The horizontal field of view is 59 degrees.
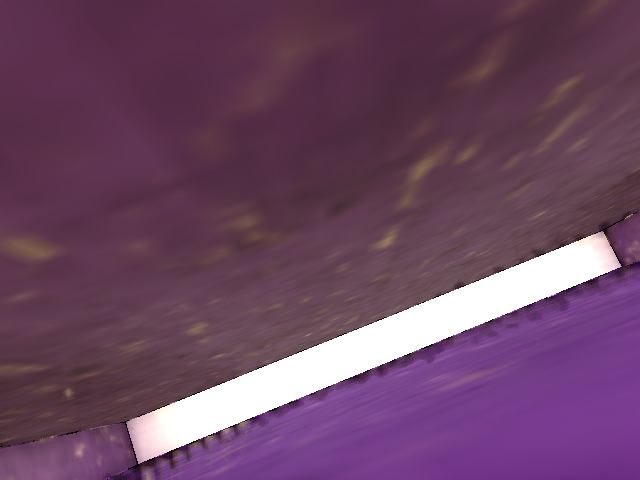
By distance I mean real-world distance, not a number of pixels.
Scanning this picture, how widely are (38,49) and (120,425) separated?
1.289 meters

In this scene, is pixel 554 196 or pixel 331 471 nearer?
pixel 331 471

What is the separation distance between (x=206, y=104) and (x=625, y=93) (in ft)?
0.843

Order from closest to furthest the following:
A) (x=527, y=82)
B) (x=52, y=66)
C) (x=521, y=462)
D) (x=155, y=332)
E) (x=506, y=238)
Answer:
(x=521, y=462) → (x=52, y=66) → (x=527, y=82) → (x=155, y=332) → (x=506, y=238)

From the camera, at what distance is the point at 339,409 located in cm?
32.6

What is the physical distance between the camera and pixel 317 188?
0.265 metres

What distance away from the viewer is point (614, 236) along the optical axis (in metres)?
1.358

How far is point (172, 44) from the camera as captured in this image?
130 mm

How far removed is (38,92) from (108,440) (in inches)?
46.80

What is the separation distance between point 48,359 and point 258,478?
0.282 m

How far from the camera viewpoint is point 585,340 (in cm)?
17.4

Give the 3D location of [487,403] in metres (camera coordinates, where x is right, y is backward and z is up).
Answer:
(0.038, -0.129, -0.037)

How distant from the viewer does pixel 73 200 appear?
7.21 inches

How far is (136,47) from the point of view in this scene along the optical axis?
12.6 cm

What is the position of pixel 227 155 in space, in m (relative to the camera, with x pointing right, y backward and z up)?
(-0.032, -0.195, 0.029)

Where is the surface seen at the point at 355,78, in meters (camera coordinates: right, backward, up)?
(0.011, -0.179, 0.051)

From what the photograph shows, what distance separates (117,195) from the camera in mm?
192

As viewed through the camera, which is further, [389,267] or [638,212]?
[638,212]

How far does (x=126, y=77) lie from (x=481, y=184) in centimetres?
30.1

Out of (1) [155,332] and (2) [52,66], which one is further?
(1) [155,332]

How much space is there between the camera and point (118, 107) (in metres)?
0.145

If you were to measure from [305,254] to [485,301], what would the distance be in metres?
1.056

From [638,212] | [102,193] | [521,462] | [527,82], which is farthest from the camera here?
[638,212]
